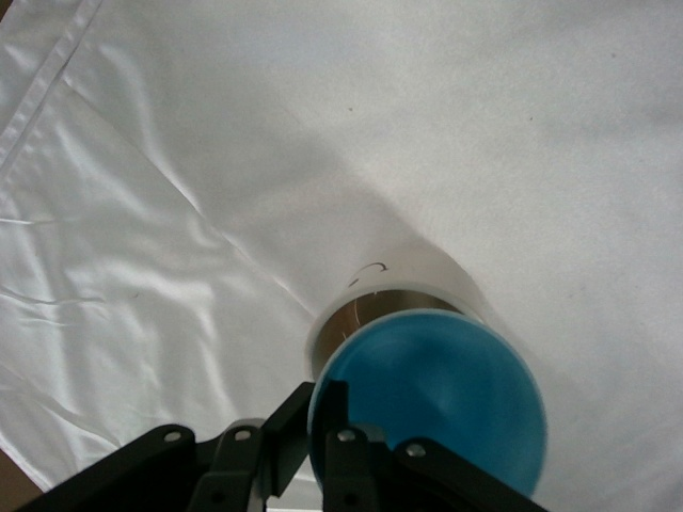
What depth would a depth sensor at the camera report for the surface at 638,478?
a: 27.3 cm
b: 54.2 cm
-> a
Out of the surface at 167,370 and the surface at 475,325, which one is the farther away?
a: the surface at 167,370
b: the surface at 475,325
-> a
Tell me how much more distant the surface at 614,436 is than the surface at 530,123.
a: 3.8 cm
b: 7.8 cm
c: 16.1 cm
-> a
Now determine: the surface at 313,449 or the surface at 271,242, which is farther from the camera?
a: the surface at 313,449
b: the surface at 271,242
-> b
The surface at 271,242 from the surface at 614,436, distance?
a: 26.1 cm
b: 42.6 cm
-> a
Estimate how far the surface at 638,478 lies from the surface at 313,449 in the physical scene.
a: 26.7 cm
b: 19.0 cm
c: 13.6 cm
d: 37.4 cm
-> a
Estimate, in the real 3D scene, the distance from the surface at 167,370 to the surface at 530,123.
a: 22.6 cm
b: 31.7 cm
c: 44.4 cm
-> b
